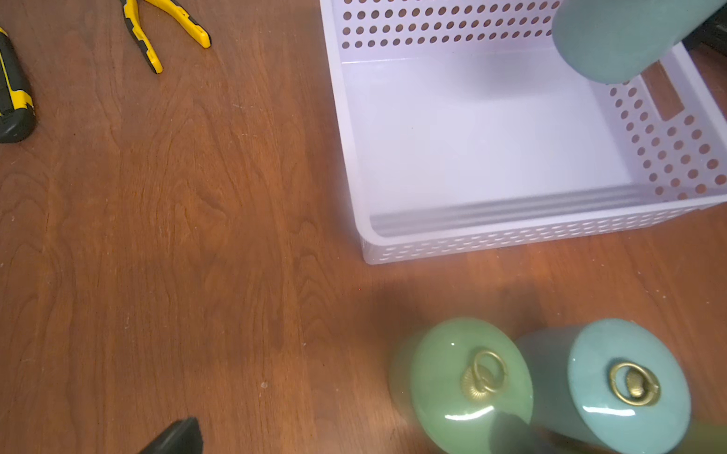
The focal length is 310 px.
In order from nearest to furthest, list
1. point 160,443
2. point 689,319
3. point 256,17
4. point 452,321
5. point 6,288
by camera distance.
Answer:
1. point 160,443
2. point 452,321
3. point 6,288
4. point 689,319
5. point 256,17

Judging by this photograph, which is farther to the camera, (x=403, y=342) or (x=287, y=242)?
(x=287, y=242)

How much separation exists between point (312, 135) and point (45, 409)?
32.3 cm

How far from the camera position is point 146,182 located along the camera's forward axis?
1.004ft

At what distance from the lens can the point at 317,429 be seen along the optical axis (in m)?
0.249

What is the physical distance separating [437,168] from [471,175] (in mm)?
38

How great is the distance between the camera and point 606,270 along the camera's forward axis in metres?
0.328

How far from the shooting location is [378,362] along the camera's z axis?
0.895 feet

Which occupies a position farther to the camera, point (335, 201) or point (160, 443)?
point (335, 201)

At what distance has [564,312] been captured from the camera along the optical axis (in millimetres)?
309

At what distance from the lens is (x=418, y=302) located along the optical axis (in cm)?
29.5

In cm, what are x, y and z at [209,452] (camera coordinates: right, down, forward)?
(-12.2, 16.8, 23.4)

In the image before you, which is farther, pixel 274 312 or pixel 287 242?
pixel 287 242

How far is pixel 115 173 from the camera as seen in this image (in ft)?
1.003

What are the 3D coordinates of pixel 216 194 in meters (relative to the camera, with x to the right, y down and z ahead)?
(-0.147, -0.030, 0.310)

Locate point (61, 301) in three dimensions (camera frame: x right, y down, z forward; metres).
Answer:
(-0.265, 0.061, 0.260)

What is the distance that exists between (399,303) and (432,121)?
197 mm

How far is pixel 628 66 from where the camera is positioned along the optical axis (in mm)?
236

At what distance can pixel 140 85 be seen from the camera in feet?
1.129

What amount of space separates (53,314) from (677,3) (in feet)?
1.604

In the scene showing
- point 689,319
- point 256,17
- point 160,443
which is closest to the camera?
point 160,443

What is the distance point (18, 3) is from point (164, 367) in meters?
0.445

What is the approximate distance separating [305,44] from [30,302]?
14.58 inches
